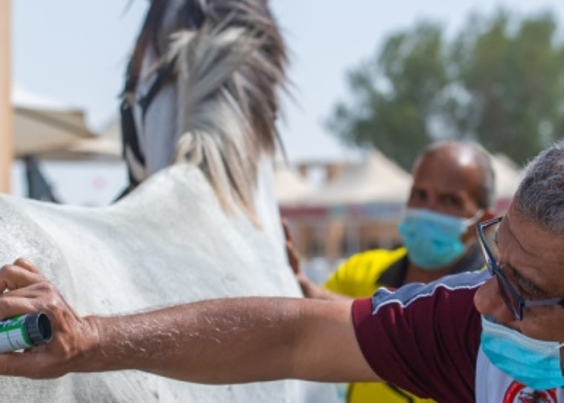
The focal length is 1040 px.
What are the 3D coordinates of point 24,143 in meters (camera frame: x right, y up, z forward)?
(-1.96, 0.44, 7.90)

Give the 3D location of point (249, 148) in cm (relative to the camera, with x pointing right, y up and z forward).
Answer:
(-10, 16, 315)

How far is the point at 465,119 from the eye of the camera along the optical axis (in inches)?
1852

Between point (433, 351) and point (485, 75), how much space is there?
45.5 metres

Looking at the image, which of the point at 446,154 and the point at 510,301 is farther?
the point at 446,154

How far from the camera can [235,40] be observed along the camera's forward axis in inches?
126

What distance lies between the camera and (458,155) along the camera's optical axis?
138 inches

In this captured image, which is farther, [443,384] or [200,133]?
[200,133]

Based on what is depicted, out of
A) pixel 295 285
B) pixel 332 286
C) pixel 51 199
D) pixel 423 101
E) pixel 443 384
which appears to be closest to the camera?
pixel 443 384

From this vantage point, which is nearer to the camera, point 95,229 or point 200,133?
point 95,229

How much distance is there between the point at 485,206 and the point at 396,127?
141 ft

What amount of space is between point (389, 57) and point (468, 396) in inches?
1842

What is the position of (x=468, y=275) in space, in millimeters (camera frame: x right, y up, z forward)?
(390, -155, 2166)

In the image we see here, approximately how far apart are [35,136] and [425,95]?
4035cm

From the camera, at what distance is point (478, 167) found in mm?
3538

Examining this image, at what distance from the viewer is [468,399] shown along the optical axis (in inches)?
81.8

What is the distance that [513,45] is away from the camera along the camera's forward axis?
153 ft

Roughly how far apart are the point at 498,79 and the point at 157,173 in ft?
147

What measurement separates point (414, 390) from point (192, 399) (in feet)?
1.51

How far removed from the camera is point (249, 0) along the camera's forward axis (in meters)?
3.35

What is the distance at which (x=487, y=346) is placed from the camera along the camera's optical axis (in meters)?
1.87

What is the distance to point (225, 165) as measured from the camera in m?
3.04

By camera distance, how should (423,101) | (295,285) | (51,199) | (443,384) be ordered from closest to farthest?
1. (443,384)
2. (295,285)
3. (51,199)
4. (423,101)
